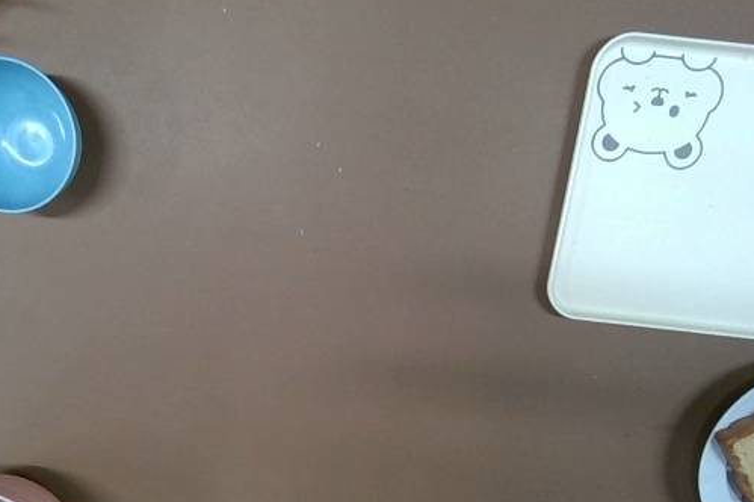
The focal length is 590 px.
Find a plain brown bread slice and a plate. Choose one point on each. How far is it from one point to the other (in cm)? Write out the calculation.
Plain brown bread slice: at (748, 443), depth ≈ 56.9 cm
Plate: at (674, 224), depth ≈ 56.8 cm
Offset across the image ≈ 22.7 cm
Depth offset = 56.9 - 56.8 = 0.1 cm
Distance = √(offset across the image² + depth offset²) = √(22.7² + 0.1²) = 22.7 cm
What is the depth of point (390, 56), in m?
0.546
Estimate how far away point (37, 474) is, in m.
0.661
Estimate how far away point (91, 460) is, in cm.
65.4
